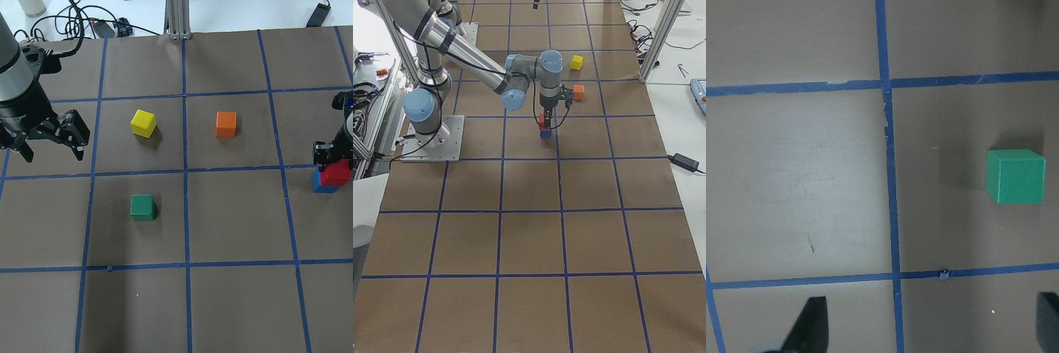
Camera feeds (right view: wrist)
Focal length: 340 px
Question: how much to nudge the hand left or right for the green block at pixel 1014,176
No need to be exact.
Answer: Right: 11 cm

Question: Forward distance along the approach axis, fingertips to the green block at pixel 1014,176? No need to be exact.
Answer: 21 cm

